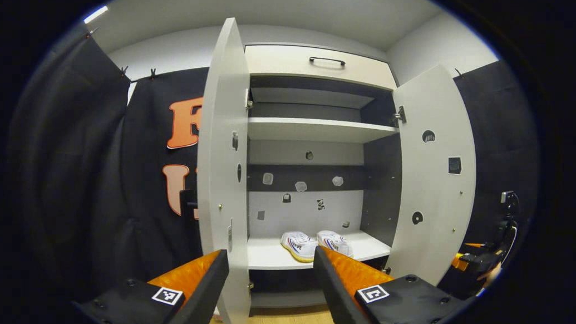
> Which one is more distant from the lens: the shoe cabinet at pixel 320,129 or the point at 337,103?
The more distant is the point at 337,103.
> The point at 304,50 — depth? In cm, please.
Roughly 50.8 cm from the viewpoint.
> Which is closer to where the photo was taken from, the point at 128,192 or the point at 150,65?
I'd say the point at 128,192.
